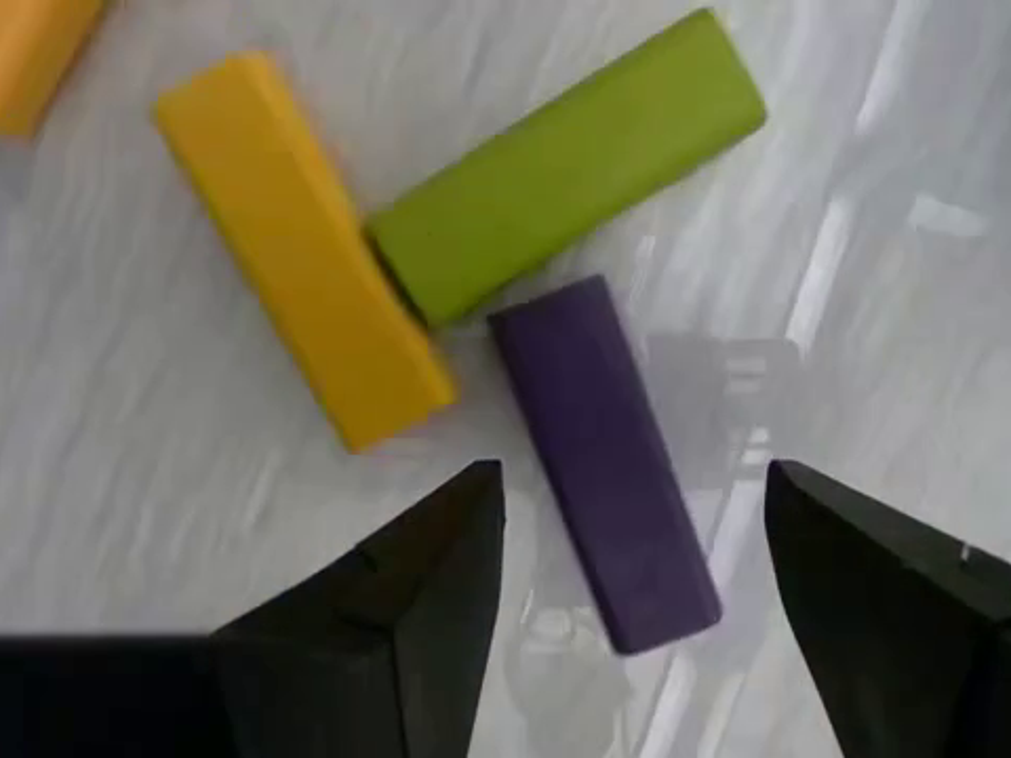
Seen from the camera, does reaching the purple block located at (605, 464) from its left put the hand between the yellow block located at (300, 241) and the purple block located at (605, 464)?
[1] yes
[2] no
[1] yes

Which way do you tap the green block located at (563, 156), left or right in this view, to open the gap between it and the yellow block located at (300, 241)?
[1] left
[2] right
[2] right

